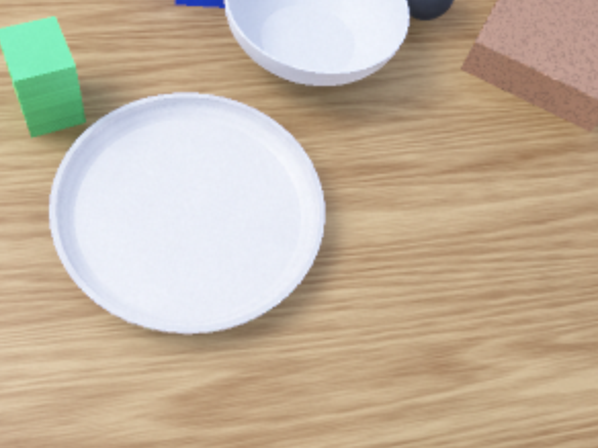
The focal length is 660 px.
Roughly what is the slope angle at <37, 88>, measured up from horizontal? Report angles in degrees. 90°.
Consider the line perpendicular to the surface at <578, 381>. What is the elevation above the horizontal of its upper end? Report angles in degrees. 90°.
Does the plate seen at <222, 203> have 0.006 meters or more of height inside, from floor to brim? Yep.
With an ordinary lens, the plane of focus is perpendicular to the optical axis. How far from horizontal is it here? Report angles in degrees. 29°.
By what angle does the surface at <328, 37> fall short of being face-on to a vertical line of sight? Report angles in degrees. 0°.
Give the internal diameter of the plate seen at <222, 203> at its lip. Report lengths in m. 0.158 meters.
